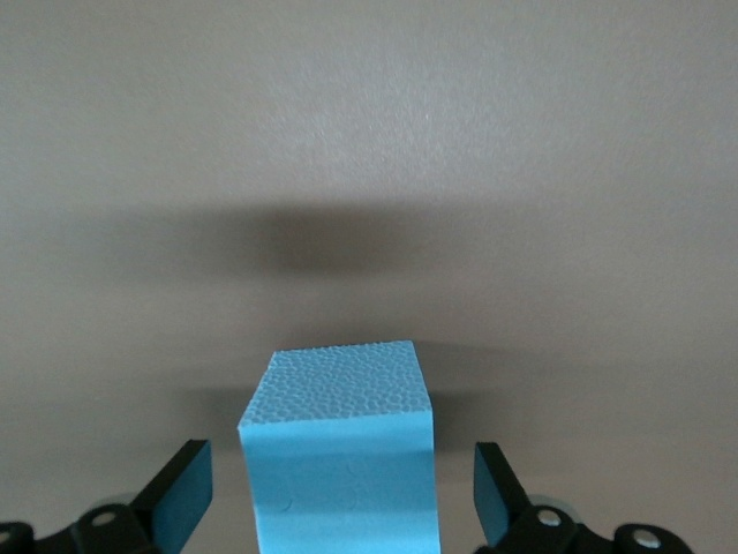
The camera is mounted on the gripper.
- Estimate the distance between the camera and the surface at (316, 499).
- 5.4 inches
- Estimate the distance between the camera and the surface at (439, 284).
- 7.1 inches
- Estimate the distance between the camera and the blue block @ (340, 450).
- 5.3 inches
